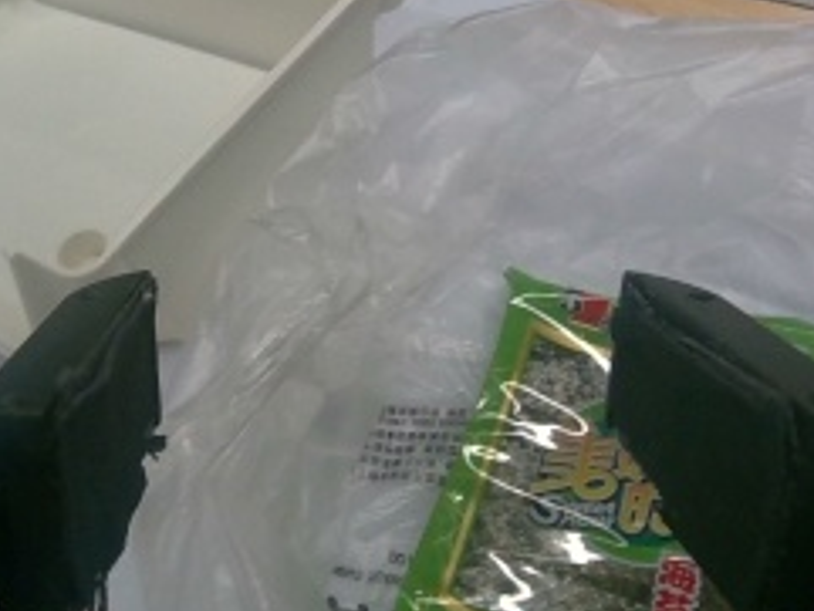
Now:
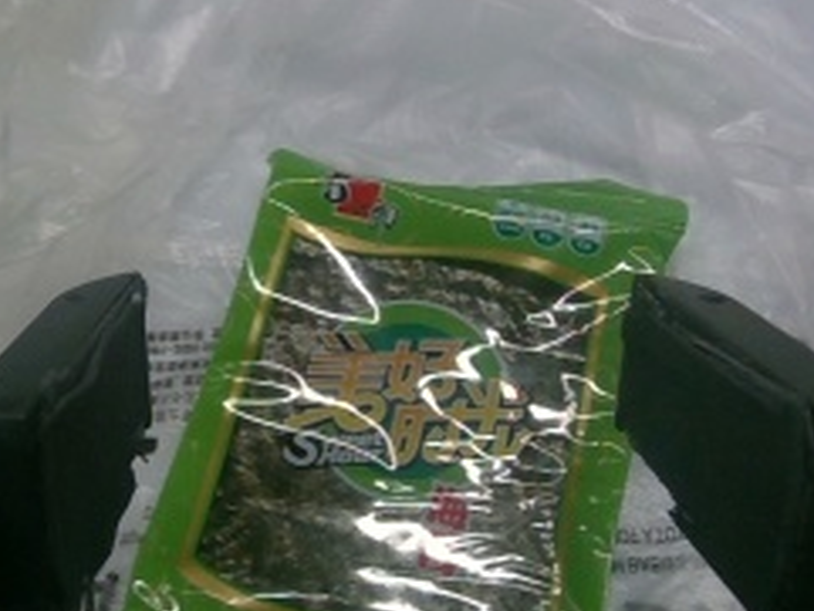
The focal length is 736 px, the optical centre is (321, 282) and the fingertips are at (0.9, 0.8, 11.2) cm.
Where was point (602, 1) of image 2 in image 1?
[804, 174]
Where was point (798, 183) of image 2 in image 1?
out of view
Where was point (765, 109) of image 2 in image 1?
out of view
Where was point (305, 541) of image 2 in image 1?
[548, 587]
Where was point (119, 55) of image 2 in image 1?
[395, 181]
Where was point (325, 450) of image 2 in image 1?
[566, 514]
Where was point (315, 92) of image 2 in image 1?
[534, 226]
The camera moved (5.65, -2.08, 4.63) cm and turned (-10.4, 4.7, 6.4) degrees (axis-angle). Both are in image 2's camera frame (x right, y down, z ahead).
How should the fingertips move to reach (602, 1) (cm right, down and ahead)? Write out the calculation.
In image 1: (804, 174)
Lens distortion: small
With the camera's turn undone = (804, 174) rotated by (10.4, -4.7, -6.4) degrees = (721, -10)
Disparity in x = 721 - 602 = 119 px
Pixels from centre = 721 - 321 = 400 px
Depth = (focal length * move right - pixels from centre * move ahead) / disparity = (736 * 5.65 - 400 * 4.63) / 119 = (4158.4 - 1852) / 119 = 2306.4 / 119 = 19.4 cm
Right of the camera = (x - centre x) * depth / focal length = (602 - 321) * 19.4 / 736 = 7.4 cm
Down from the camera = (y - centre y) * depth / focal length = (1 - 282) * 19.4 / 736 = -7.4 cm
Offset = (right, down, depth) - fingertips = (7.4, -7.4, 19.4) - (0.9, 0.8, 11.2) = (6.5, -8.2, 8.2) cm
Between the fingers? no
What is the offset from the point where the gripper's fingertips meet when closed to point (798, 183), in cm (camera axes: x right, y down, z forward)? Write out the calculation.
In image 1: out of view, so can't triangulate
Depth by eye ~ 18.8 cm
Right of the camera = (x - centre x) * depth / focal length = (798 - 321) * 18.8 / 736 = 12.2 cm
Down from the camera = (y - centre y) * depth / focal length = (183 - 282) * 18.8 / 736 = -2.5 cm
Offset = (right, down, depth) - fingertips = (12.2, -2.5, 18.8) - (0.9, 0.8, 11.2) = (11.3, -3.3, 7.6) cm
Between the fingers? no
